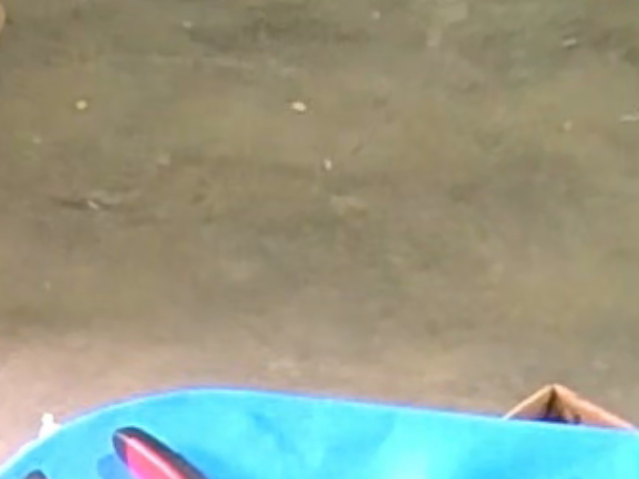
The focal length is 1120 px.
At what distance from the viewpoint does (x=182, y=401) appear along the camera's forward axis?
432mm

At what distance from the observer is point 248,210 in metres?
1.631

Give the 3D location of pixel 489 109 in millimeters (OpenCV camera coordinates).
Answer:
(272, -206, 1868)

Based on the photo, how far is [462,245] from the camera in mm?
1565

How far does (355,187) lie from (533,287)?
0.991ft

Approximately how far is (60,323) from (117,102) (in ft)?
1.610

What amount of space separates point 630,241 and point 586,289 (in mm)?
178

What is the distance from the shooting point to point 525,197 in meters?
1.645

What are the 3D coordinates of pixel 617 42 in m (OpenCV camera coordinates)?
(0.503, -0.330, 1.994)

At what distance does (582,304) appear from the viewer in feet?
4.794

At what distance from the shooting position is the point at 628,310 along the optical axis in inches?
57.04

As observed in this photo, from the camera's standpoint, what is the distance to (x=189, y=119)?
1.798 metres

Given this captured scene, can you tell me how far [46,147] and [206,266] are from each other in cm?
42.3

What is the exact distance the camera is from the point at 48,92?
1.777 m

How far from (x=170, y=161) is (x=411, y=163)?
0.369 m

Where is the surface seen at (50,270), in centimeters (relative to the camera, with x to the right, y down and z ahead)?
(-35.2, 4.0, 145.5)

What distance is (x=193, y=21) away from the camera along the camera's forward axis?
2.062m

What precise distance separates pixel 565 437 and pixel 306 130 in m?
1.415
